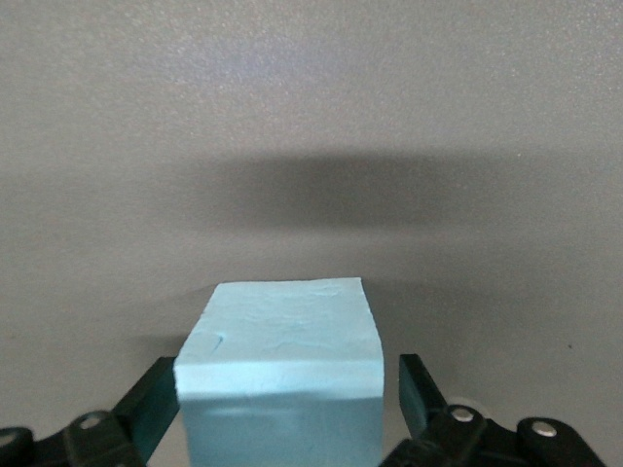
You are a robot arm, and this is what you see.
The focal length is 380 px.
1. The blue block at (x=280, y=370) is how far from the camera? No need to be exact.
The scene depth at the blue block at (x=280, y=370) is 105 mm.
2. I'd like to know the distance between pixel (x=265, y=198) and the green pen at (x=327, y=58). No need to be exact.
I can't tell, because I don't see any green pen.
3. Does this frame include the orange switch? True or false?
false
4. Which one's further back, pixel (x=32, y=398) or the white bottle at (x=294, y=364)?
The camera can't see the white bottle from here.
